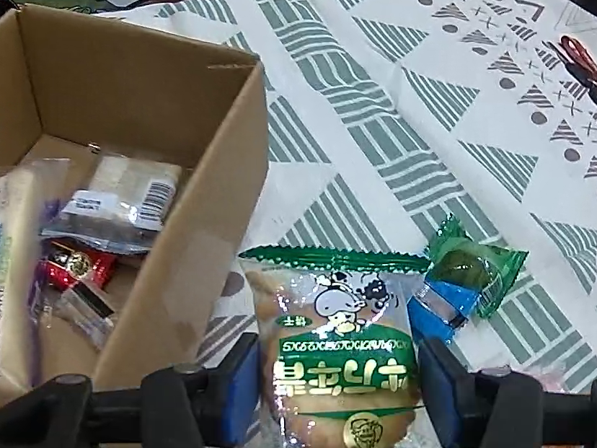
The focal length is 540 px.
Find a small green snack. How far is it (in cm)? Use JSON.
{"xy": [466, 263], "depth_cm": 30.8}
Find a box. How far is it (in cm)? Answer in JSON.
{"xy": [50, 81], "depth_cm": 27.3}
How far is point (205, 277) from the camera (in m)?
0.219
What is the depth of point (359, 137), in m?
0.385
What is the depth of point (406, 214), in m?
0.351
